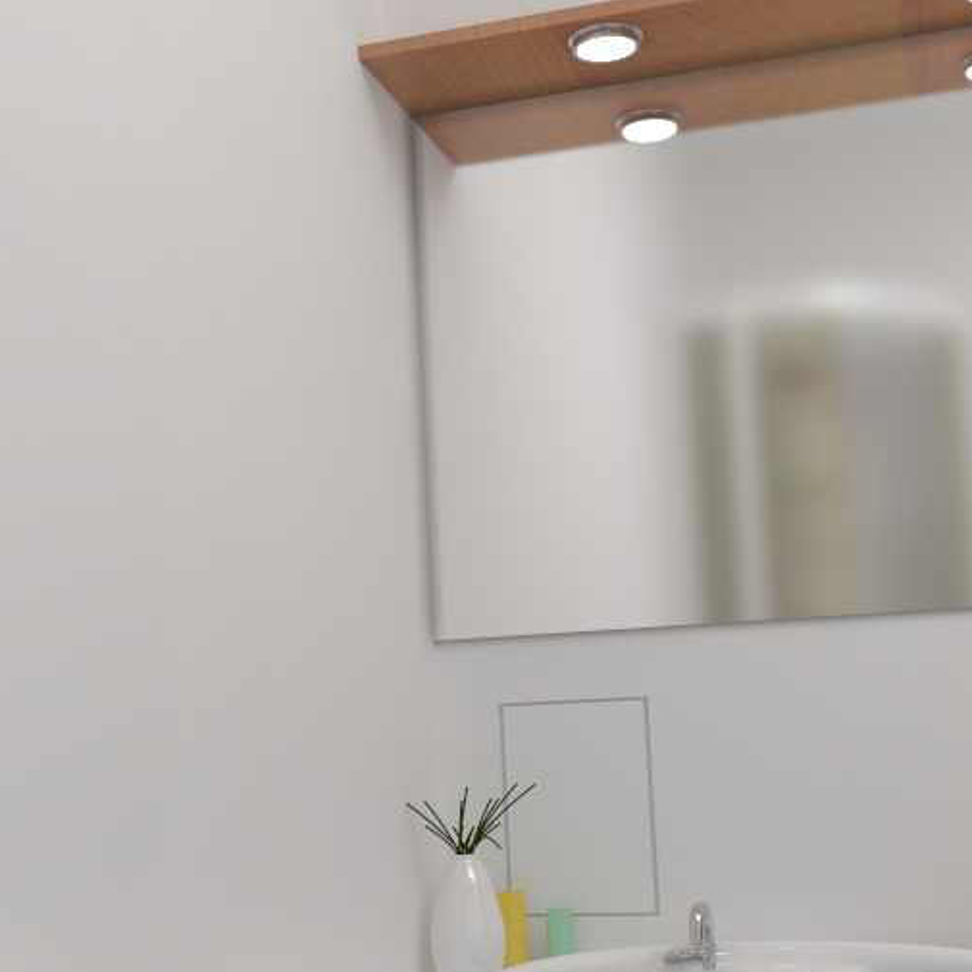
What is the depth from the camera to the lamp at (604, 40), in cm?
259.1
